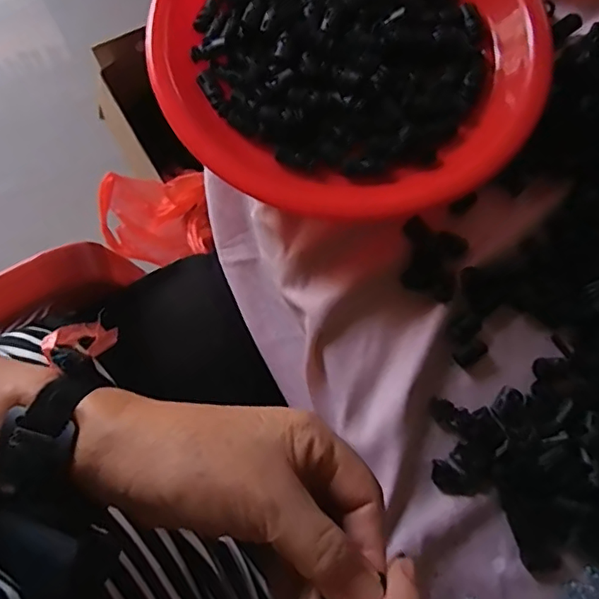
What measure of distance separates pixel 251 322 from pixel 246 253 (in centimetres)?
5.2

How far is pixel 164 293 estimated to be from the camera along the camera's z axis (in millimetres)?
445

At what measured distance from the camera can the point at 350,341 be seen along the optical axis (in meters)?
0.361

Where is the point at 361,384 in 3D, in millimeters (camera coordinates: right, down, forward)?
(38, 52, 359)

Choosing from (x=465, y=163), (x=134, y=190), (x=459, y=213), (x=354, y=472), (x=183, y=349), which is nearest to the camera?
(x=354, y=472)

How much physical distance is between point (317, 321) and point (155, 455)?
146 millimetres

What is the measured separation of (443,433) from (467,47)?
0.832 ft

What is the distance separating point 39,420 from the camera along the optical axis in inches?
9.75

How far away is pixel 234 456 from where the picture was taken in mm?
242

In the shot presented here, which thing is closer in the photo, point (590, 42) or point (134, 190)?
point (590, 42)

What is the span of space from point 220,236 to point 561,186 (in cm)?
24.4

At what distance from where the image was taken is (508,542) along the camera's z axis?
1.169ft

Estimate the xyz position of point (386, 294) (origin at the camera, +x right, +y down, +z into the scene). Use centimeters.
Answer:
(5.6, -0.5, 36.3)

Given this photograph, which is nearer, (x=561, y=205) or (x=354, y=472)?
(x=354, y=472)

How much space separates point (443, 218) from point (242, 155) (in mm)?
142

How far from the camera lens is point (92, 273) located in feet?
1.252

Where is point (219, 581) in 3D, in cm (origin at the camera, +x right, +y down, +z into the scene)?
(-5.0, 17.0, 35.7)

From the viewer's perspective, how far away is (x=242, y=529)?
23.9cm

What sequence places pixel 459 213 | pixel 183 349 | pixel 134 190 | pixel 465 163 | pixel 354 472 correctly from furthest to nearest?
pixel 134 190 → pixel 183 349 → pixel 459 213 → pixel 465 163 → pixel 354 472

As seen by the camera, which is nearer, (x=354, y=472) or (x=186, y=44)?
(x=354, y=472)

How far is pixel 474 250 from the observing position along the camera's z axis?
36.8 cm

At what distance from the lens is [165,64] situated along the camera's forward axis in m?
0.340

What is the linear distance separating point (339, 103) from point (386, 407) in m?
0.194
